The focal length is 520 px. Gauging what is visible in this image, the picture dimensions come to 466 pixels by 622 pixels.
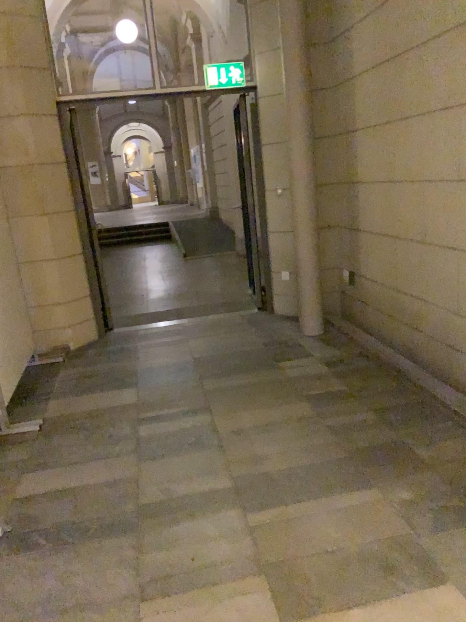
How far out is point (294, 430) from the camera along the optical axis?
2867 mm

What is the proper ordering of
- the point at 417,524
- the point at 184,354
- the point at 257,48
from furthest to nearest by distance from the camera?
the point at 257,48 > the point at 184,354 > the point at 417,524

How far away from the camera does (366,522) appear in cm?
208

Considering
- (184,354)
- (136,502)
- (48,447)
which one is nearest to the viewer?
(136,502)

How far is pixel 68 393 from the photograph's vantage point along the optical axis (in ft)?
12.1

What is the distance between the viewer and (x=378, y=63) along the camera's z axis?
3680 mm

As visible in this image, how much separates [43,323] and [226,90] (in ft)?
8.77

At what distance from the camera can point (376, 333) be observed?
168 inches

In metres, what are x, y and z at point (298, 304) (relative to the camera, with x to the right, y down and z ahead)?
(0.62, 0.00, 4.83)

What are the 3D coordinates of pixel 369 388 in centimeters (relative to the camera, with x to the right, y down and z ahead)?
(88, 54, 332)

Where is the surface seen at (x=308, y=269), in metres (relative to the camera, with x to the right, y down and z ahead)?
(0.64, -0.29, 4.34)

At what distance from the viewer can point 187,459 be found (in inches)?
105

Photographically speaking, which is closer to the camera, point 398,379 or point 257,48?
point 398,379

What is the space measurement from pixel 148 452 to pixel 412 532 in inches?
54.6

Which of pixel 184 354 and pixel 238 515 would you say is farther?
pixel 184 354

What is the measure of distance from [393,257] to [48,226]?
288cm

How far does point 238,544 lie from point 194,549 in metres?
0.17

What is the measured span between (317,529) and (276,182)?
3426 mm

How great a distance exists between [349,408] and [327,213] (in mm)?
2199

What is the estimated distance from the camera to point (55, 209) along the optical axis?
178 inches

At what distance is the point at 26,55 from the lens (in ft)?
13.8

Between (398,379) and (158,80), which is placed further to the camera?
(158,80)

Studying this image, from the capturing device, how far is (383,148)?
3758 millimetres
